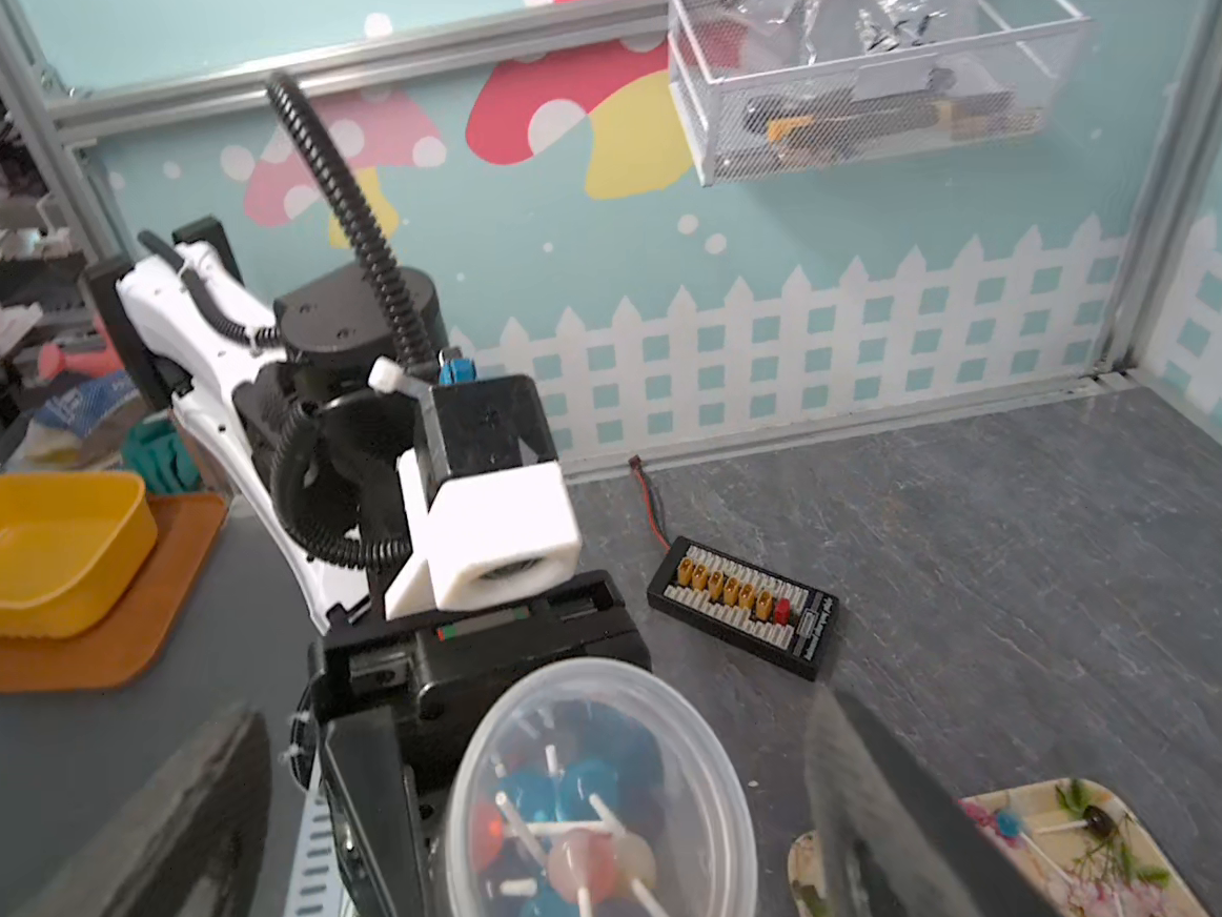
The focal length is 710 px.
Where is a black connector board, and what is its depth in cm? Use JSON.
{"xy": [780, 618], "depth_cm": 57.1}
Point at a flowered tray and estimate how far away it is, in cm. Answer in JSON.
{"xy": [1067, 833], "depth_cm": 44.0}
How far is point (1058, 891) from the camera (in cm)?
41.9
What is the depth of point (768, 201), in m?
0.700
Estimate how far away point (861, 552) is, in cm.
63.2
